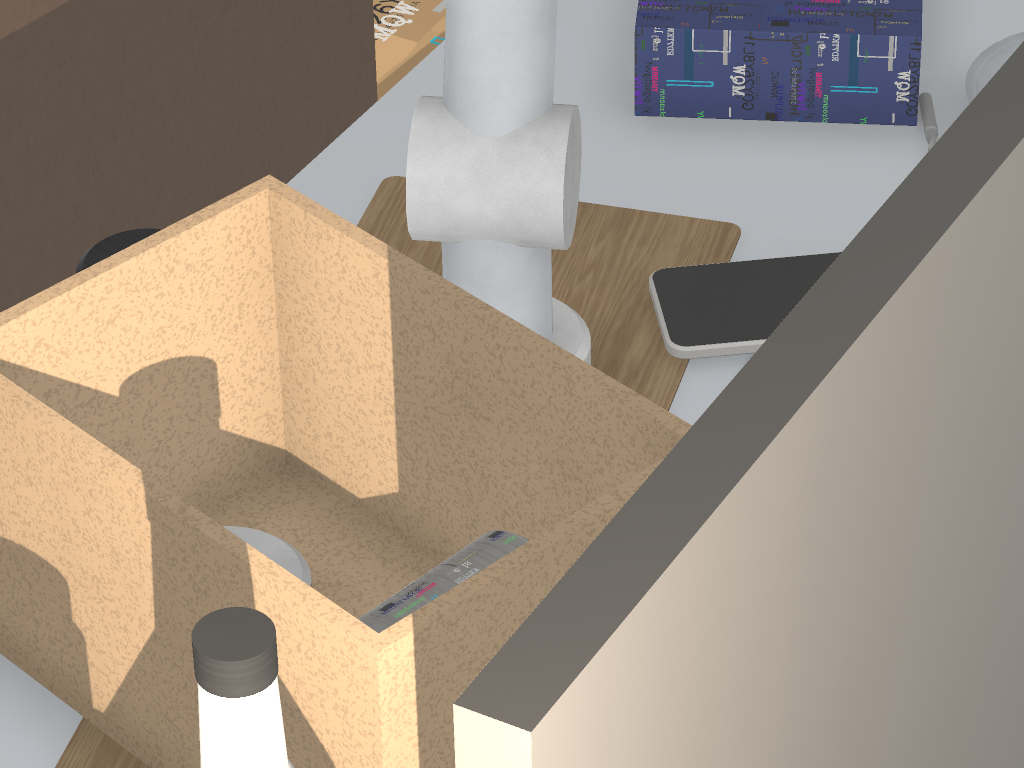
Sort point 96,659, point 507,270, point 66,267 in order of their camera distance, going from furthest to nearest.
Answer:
1. point 66,267
2. point 507,270
3. point 96,659

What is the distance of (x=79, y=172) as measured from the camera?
2.576m

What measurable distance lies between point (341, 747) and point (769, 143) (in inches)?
26.31

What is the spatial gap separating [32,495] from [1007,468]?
68.6 centimetres

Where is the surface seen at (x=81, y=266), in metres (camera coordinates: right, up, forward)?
(-0.211, 0.058, 1.816)

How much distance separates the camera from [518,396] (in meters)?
1.695

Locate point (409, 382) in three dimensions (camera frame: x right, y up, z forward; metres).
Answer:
(-0.049, 0.001, 1.758)

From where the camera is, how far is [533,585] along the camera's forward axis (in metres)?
1.558

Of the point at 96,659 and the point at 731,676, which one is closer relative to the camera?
the point at 731,676

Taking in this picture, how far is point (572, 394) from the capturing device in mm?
1662

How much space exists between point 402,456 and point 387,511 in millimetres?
43

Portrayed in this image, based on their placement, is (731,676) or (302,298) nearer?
(731,676)

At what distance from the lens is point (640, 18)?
6.941 feet

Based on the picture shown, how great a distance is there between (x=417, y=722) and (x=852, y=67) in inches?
27.28

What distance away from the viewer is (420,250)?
2033 millimetres

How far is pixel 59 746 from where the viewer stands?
5.625 feet

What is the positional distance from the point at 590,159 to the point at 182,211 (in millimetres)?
674

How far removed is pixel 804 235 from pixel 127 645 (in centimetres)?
54.3

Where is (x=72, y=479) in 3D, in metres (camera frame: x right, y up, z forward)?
(-0.194, -0.042, 1.633)

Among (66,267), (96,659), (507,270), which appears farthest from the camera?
(66,267)

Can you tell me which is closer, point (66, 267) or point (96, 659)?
point (96, 659)

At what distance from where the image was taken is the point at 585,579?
0.861 metres

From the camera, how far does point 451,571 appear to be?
1627 mm
